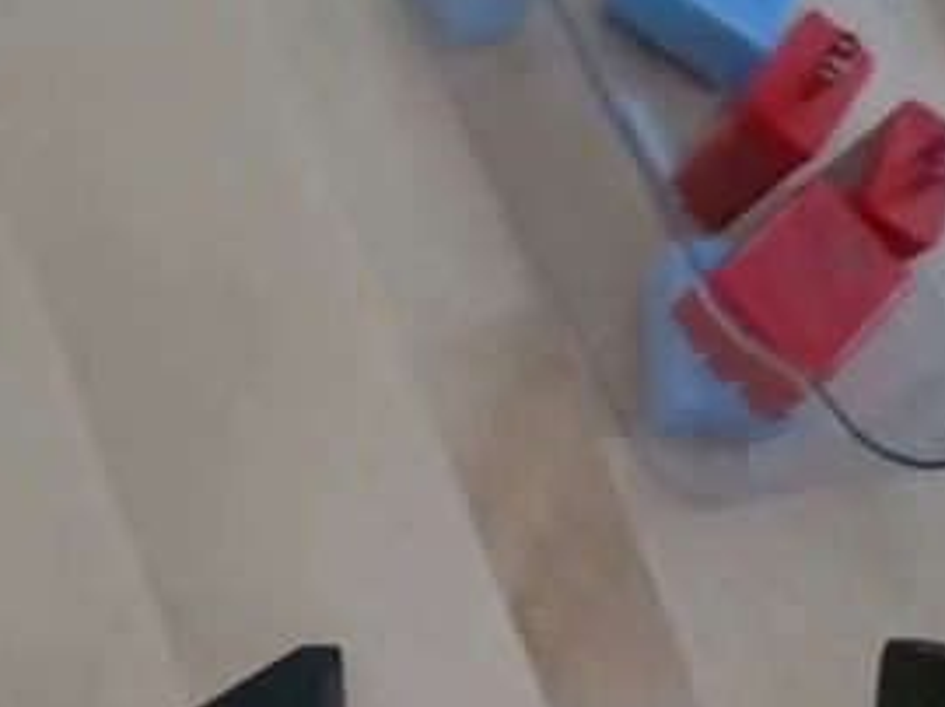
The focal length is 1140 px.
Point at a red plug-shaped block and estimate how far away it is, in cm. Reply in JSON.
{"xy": [778, 124], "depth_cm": 33.9}
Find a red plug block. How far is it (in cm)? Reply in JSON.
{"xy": [810, 281], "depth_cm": 32.7}
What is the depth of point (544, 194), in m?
0.372
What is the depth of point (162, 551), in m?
0.308
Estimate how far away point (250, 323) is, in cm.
33.0
